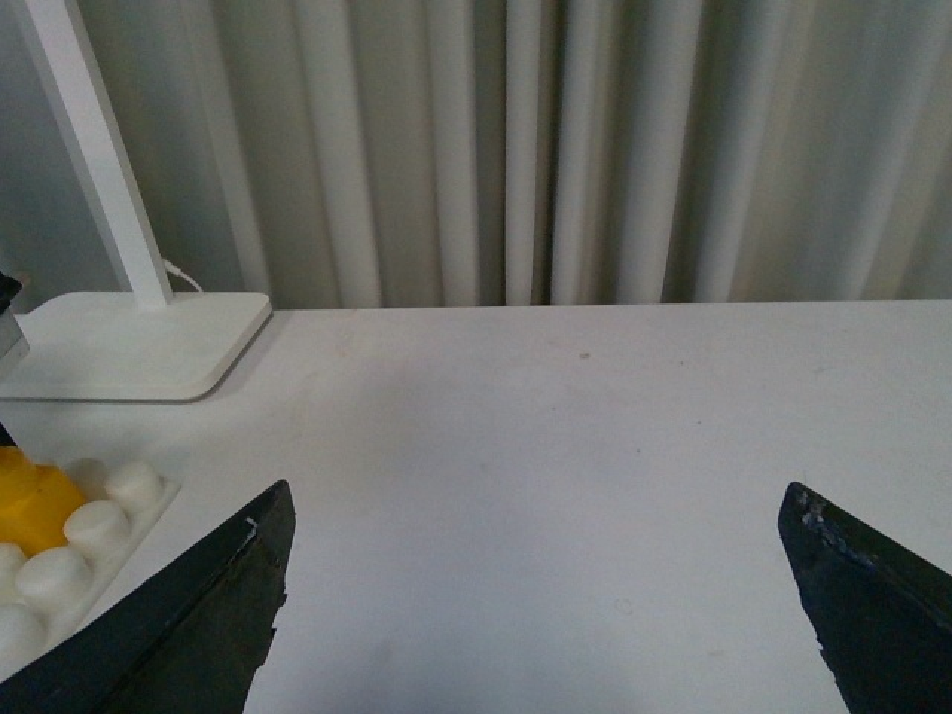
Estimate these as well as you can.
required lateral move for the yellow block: left
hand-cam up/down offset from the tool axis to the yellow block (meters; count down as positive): +0.137
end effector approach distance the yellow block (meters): 0.146
